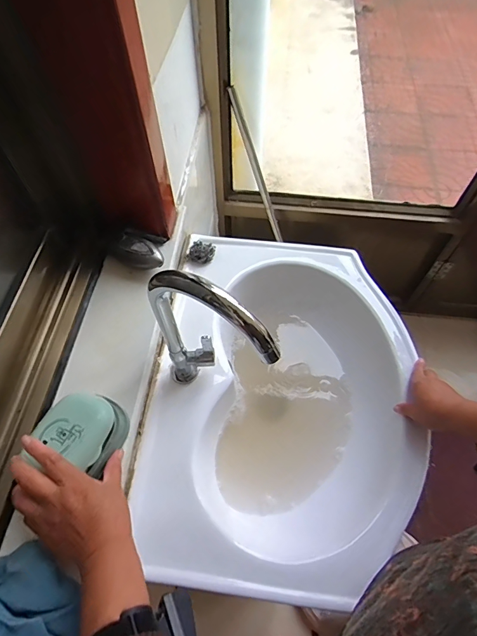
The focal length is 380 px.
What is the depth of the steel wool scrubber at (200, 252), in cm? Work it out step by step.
Edge pixels: (188, 249), (214, 256)
Actual size ≈ 5.3 cm
Size in the image = √((214 - 188)² + (256 - 249)²) = 27 px
Depth = focal length × actual size / size in the image = 380 × 5.3 / 27 = 74.6 cm
